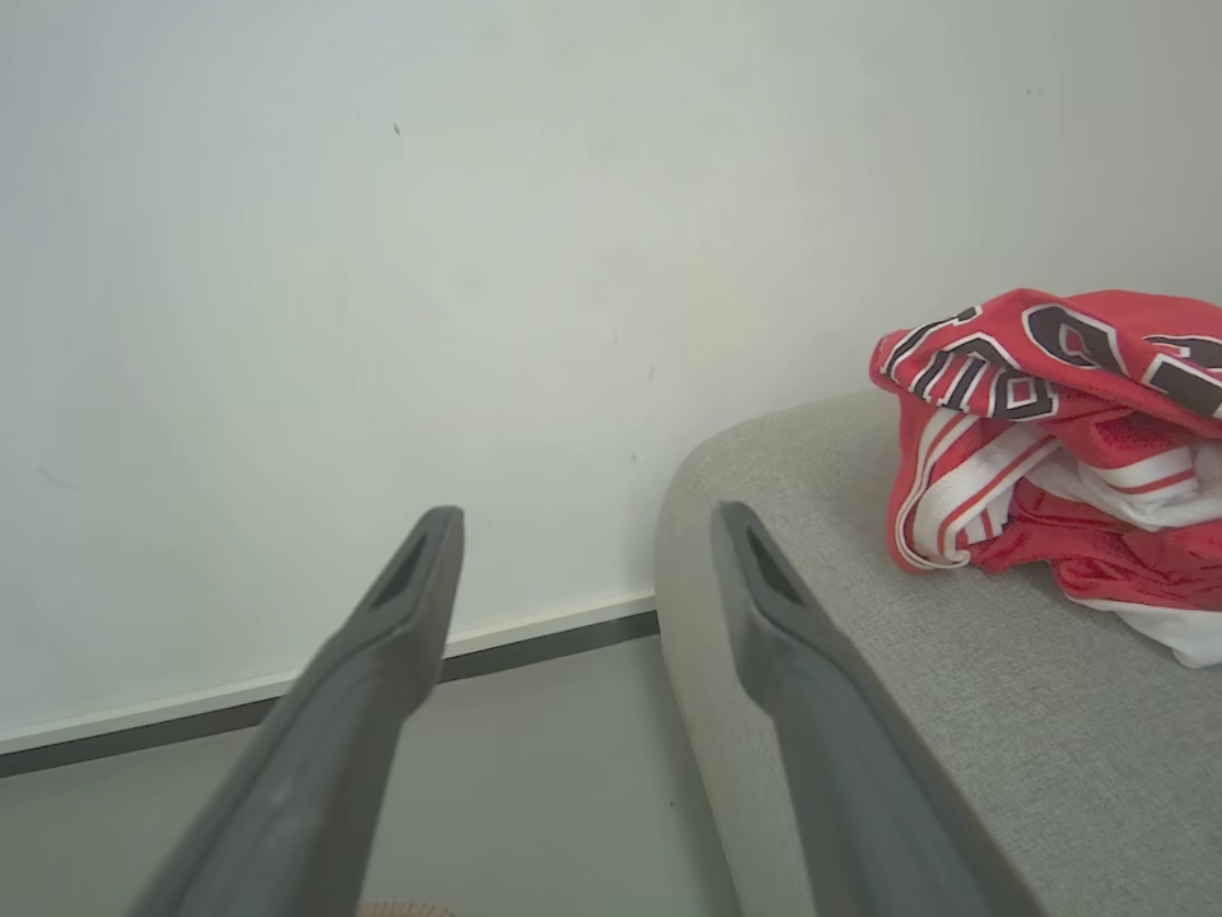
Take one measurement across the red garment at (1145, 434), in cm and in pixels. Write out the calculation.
Physical size ≈ 13.3 cm
Edge pixels: (1088, 604), (1191, 299)
Apparent size = √((1191 − 1088)² + (604 − 299)²) = 322 px
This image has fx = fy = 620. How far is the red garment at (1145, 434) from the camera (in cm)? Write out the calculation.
Distance = focal length × physical size / apparent size = 620 × 13.3 / 322 = 25.6 cm
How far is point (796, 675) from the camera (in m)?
0.08
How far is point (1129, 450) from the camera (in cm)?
24.6
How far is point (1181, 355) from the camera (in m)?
0.22
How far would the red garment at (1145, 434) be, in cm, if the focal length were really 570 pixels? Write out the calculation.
Distance = focal length × physical size / apparent size = 570 × 13.3 / 322 = 23.5 cm
